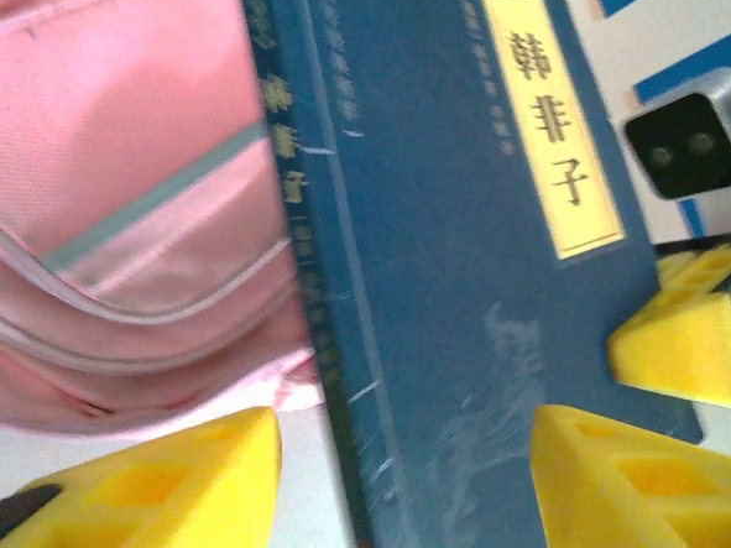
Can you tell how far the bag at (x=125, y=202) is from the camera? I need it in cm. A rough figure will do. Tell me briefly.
The camera is separated from the bag at (x=125, y=202) by 22 centimetres.
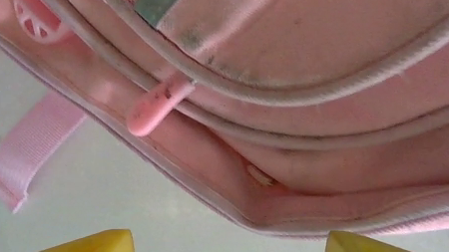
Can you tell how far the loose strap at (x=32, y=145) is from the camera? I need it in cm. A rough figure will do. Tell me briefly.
The camera is separated from the loose strap at (x=32, y=145) by 22 centimetres.
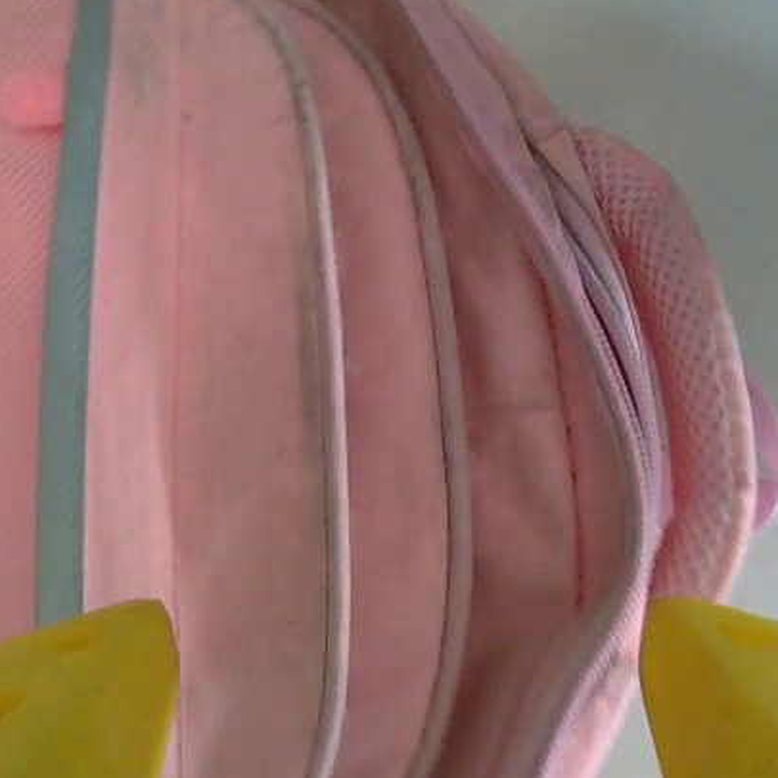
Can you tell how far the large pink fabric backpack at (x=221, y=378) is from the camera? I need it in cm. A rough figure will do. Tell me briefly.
The camera is separated from the large pink fabric backpack at (x=221, y=378) by 16 centimetres.
